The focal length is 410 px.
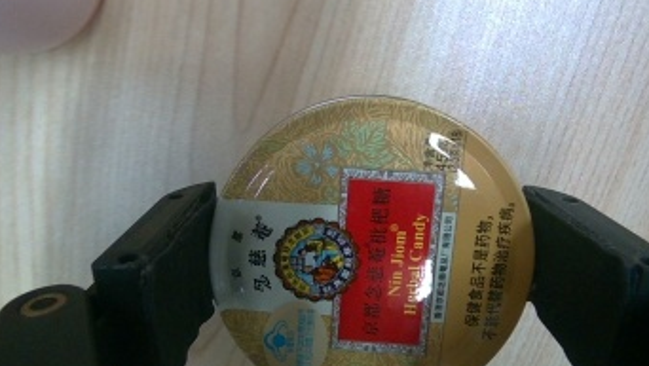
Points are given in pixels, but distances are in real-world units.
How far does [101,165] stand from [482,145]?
98mm

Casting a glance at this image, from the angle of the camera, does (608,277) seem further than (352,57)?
No

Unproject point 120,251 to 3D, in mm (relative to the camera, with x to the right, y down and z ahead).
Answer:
(-34, 11, 69)

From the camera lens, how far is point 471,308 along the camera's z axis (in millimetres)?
85

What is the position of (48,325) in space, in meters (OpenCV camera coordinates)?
(-0.040, 0.021, 0.060)

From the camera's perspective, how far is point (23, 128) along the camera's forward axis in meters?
0.113

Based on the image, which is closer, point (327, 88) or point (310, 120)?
point (310, 120)

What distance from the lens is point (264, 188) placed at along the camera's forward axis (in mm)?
84

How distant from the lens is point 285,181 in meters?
0.083

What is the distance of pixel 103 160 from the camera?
113 millimetres

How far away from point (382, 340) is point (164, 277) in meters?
0.047

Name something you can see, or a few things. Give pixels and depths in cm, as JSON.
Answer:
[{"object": "round candy tin", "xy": [372, 262], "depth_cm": 8.4}, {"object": "light wooden worktop", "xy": [591, 74], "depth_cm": 10.3}, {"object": "pink box", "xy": [12, 6], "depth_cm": 8.2}]

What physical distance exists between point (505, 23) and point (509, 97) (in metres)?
0.018

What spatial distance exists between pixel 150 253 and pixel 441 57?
8.1cm

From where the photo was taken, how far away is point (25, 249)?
120 millimetres

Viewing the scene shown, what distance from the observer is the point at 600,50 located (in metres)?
0.101

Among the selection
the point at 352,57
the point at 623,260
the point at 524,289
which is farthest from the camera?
the point at 352,57

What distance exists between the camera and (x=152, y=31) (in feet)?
0.350
